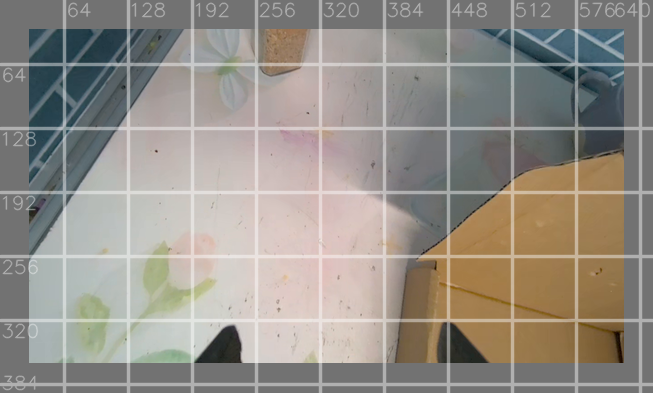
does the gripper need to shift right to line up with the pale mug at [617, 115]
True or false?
true
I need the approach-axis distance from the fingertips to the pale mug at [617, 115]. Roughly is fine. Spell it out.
two hundred eighty-five millimetres
